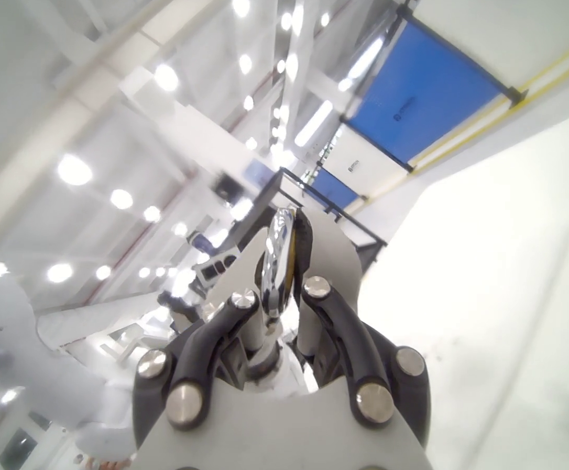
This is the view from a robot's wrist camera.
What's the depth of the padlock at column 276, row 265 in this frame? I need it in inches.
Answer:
Around 4.1 inches.
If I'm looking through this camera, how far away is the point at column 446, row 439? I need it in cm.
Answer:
Estimated at 21.8 centimeters.
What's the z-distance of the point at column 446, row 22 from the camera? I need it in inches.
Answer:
The camera is 63.1 inches from the point at column 446, row 22.
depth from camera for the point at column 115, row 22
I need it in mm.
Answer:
Roughly 2371 millimeters.
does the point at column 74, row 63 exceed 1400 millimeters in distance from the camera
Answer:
Yep.
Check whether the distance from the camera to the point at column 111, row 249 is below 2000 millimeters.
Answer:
Nope.
